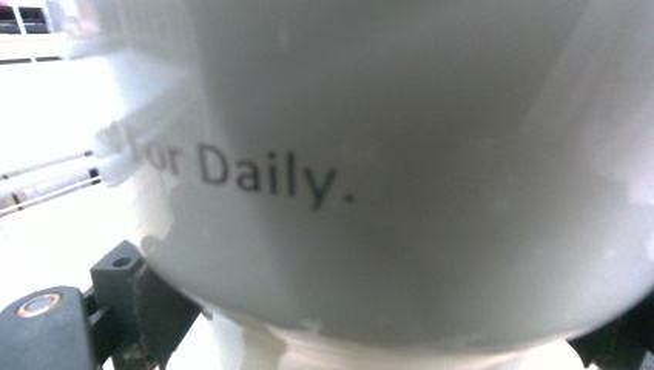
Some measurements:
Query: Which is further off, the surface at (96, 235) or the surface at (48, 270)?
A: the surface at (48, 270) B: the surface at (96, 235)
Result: B
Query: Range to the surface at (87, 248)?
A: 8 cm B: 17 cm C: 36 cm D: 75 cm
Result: C
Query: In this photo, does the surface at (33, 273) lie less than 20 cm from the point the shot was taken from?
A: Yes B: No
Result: B
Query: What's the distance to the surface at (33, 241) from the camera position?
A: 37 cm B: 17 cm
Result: A
